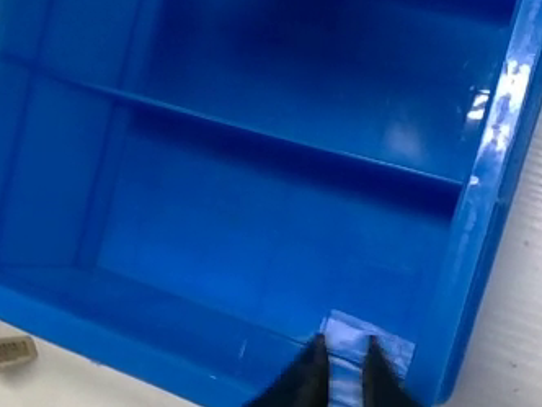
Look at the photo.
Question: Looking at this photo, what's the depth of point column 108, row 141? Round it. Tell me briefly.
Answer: Looking through the camera, point column 108, row 141 is about 32 centimeters away.

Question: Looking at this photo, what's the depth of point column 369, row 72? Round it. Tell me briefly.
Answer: Looking through the camera, point column 369, row 72 is about 28 centimeters away.

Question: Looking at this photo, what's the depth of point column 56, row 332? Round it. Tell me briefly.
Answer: Looking through the camera, point column 56, row 332 is about 24 centimeters away.

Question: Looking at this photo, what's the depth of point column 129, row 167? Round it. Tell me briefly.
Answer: Looking through the camera, point column 129, row 167 is about 33 centimeters away.

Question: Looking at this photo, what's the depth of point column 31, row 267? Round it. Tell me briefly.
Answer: Looking through the camera, point column 31, row 267 is about 30 centimeters away.

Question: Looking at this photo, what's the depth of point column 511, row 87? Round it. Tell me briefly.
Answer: Looking through the camera, point column 511, row 87 is about 18 centimeters away.

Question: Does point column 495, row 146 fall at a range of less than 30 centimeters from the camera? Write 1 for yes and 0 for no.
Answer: 1

